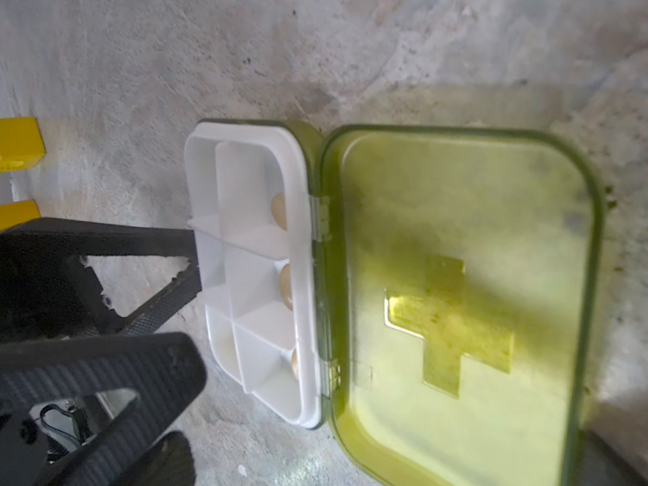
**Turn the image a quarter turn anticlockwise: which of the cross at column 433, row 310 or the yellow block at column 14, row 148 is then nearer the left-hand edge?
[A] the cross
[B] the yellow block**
[B] the yellow block

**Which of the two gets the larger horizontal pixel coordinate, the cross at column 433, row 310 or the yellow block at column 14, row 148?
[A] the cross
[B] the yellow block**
[A] the cross

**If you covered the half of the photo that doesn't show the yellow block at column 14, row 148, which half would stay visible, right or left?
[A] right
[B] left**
[B] left

